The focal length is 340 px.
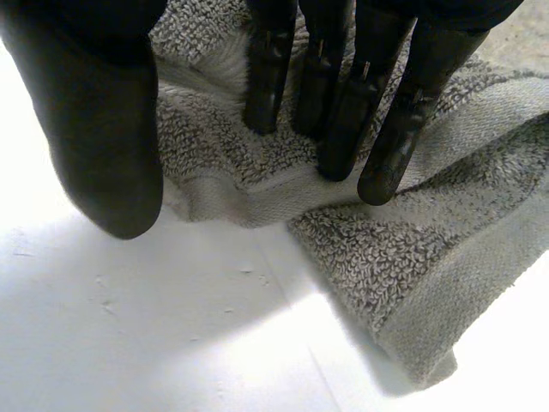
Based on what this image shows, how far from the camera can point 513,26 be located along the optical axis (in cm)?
49.2

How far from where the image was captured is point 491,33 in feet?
1.688
